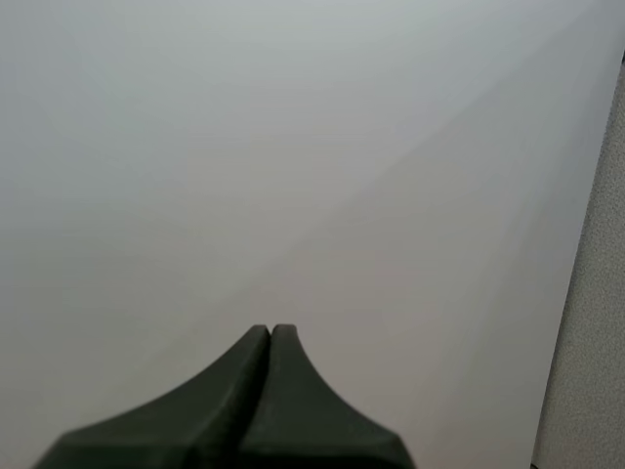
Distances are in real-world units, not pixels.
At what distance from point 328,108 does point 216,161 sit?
104mm

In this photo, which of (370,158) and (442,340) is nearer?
(370,158)

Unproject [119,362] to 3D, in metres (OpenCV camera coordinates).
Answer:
(-0.177, 0.112, 0.341)

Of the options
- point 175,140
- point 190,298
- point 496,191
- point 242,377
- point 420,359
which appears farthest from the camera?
point 420,359

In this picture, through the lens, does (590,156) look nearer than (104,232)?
No

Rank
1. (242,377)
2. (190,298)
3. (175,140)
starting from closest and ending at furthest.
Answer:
1. (242,377)
2. (175,140)
3. (190,298)

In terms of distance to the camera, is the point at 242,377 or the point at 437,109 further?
the point at 437,109

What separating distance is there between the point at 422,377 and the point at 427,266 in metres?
0.14

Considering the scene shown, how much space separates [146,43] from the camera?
0.27 m

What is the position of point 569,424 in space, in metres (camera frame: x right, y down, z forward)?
(0.308, 0.225, 0.452)

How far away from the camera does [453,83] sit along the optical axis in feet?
1.11

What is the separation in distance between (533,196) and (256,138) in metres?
0.29

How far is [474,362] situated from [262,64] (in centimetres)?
39.7

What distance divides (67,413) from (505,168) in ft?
1.56

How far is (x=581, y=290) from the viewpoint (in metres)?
0.42

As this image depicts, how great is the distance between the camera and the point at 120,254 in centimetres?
31.5

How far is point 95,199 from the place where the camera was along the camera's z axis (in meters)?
0.30

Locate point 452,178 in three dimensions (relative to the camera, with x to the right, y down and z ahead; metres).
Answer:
(0.134, -0.058, 0.367)

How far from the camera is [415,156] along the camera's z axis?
1.157ft

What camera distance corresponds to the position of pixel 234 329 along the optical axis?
0.36 m

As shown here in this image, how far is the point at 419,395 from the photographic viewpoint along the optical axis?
17.40 inches

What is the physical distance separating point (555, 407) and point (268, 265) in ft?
1.34

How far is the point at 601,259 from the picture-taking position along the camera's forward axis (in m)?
0.39
